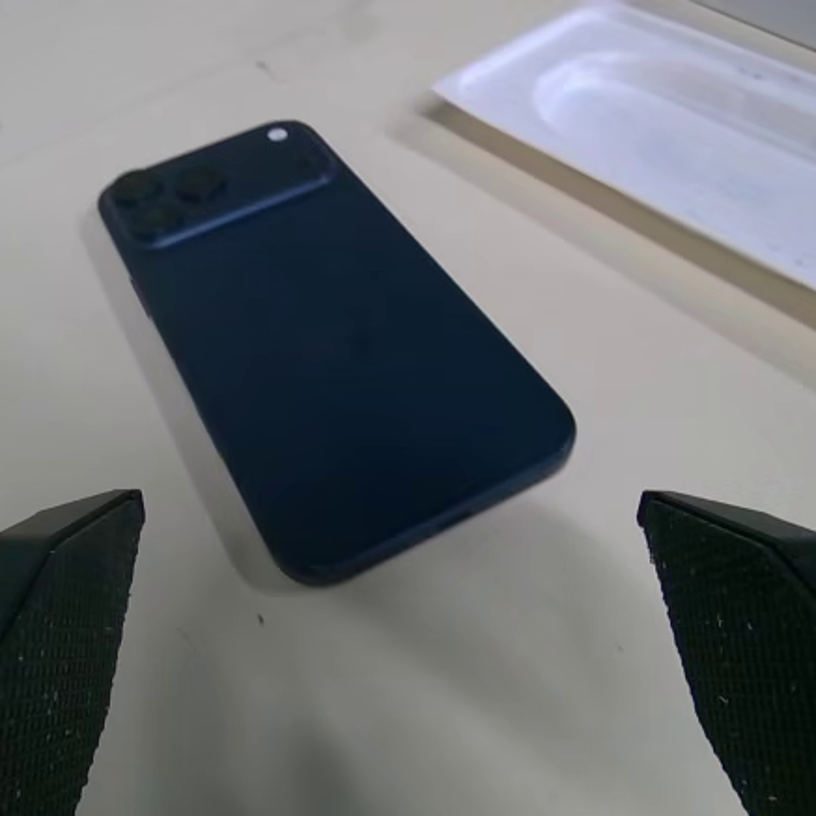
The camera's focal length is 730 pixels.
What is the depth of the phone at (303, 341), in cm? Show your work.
True size: about 7.2 cm
Edges: (193, 398), (442, 270)
Size in pixels = sqrt((442 - 193)^2 + (398 - 270)^2) = 280 px
Distance = focal length * true size / size in pixels = 730 * 7.2 / 280 = 18.8 cm
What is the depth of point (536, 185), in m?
0.222
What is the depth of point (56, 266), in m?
0.216
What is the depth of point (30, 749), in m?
0.066
